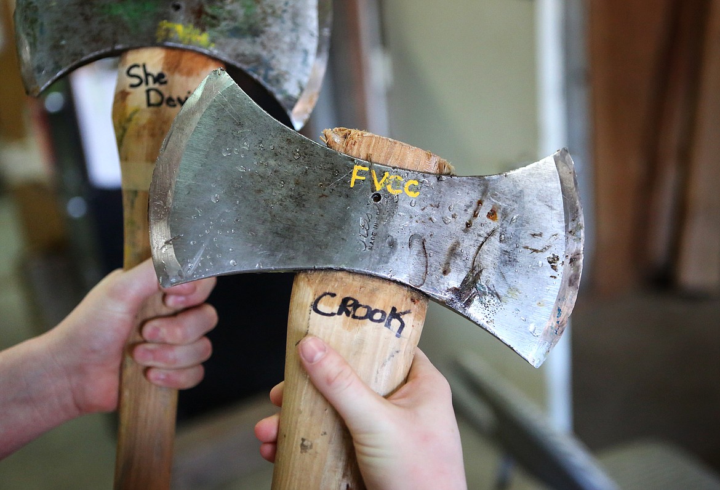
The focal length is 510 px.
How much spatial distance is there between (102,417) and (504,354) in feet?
4.85

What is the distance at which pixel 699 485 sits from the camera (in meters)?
1.28

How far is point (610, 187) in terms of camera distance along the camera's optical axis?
2.94 m

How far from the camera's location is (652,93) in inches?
118

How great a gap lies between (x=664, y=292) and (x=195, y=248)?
11.3 feet

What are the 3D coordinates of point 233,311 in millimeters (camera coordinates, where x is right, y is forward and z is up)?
(-398, 1596, -208)

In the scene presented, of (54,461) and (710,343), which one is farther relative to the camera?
(710,343)

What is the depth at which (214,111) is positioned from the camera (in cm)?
51

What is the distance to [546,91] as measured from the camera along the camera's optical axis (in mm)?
1438

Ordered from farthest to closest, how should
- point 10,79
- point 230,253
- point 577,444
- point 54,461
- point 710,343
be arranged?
point 710,343 > point 10,79 > point 54,461 > point 577,444 > point 230,253

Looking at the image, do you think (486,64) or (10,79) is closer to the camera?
(486,64)

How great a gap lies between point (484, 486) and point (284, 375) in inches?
55.7

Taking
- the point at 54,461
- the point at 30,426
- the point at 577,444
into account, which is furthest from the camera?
the point at 54,461

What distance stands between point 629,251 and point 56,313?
3125mm

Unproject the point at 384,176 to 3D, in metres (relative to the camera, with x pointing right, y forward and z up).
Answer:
(0.02, 0.52, 0.07)

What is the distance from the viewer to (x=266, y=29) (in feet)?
2.33

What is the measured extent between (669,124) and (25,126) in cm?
337

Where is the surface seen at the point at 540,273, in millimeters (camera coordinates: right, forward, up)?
(188, 527, -30)

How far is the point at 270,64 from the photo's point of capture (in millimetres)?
721

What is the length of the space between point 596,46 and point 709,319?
1652mm

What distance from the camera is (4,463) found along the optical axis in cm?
166

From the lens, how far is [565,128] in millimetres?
2652
